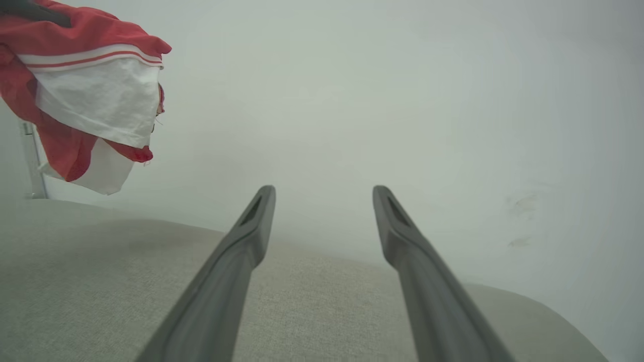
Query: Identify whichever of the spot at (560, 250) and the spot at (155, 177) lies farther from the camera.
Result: spot at (155, 177)
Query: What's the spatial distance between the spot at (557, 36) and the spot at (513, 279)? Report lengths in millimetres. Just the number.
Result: 538
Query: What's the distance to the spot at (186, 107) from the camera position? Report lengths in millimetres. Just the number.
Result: 607
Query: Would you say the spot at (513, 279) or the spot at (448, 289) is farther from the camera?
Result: spot at (513, 279)
